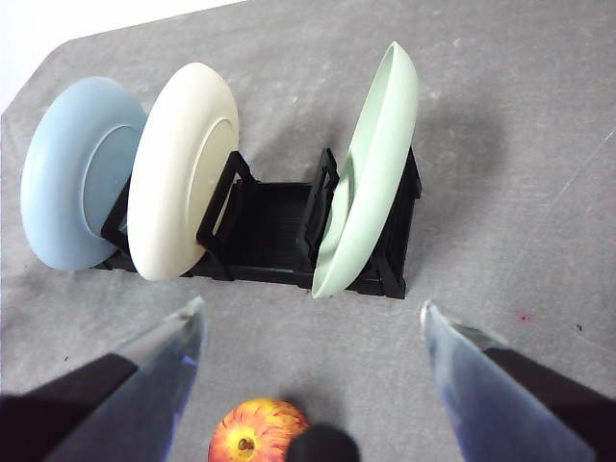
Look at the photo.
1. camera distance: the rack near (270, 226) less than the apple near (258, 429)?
no
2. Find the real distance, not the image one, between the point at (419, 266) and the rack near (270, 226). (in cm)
16.4 centimeters
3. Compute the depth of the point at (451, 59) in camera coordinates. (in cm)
50.7 centimeters
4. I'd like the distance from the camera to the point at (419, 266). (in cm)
38.3 centimeters
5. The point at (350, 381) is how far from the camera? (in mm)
351 millimeters
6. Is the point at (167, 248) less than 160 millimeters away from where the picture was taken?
no
